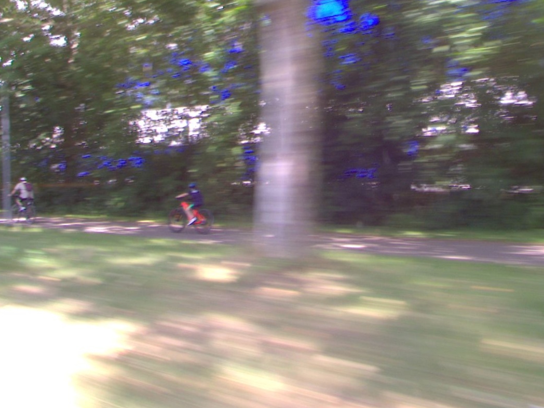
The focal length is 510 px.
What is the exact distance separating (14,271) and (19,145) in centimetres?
2186

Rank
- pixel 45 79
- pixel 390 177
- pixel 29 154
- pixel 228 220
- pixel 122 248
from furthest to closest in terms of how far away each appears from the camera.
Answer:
pixel 29 154 > pixel 45 79 > pixel 228 220 > pixel 390 177 > pixel 122 248

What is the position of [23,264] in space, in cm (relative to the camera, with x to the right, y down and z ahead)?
(-343, 81, 774)

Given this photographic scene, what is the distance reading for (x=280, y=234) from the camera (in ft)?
21.0

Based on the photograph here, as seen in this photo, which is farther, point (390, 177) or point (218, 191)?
point (218, 191)

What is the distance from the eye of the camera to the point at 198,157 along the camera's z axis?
20.0m

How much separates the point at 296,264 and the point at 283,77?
2.21 m

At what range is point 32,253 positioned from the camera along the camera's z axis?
885 centimetres

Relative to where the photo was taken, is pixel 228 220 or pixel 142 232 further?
pixel 228 220

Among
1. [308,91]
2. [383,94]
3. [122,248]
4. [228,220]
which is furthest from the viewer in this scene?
[228,220]

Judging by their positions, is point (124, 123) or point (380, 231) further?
point (124, 123)

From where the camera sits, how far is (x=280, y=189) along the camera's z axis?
6396mm

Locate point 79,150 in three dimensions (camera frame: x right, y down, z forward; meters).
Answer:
(-9.68, -2.66, 27.48)

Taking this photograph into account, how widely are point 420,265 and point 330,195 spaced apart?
8.22 metres

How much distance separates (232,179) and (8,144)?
60.1 feet

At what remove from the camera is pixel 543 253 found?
10.2 meters

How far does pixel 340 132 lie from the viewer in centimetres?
1648

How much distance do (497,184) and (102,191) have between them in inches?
795

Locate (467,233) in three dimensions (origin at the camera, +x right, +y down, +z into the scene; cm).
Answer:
(564, 85, 1412)

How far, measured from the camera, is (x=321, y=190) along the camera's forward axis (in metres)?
17.1

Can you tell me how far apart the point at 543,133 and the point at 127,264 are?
40.9 feet

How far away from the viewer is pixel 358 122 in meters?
14.3

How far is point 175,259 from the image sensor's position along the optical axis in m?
8.36
